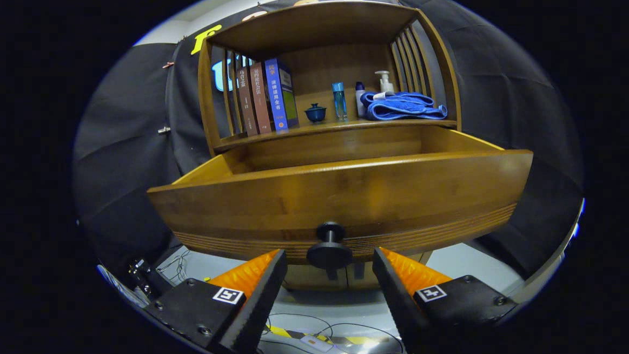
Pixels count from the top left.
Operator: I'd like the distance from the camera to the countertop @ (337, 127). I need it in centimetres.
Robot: approx. 31.3 centimetres
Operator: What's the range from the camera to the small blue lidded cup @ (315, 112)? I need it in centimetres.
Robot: approx. 52.2 centimetres
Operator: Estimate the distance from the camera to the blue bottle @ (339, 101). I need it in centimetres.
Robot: approx. 51.5 centimetres
